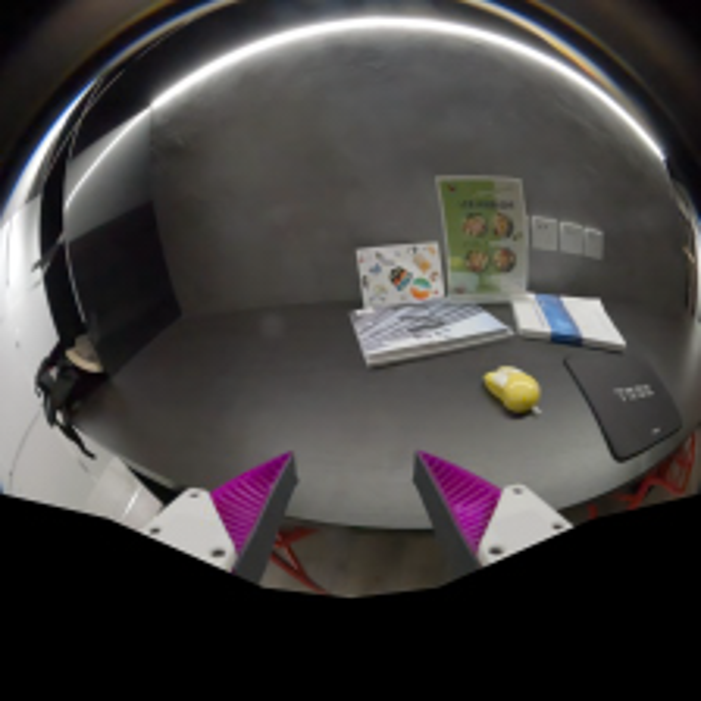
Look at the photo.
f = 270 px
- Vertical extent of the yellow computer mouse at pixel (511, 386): 1.4 inches
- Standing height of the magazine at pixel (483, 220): 12.2 inches
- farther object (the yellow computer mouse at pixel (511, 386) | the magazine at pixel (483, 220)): the magazine
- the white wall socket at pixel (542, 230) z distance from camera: 21.7 inches
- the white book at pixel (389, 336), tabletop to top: 1.0 inches
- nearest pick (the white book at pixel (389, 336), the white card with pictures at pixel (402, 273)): the white book
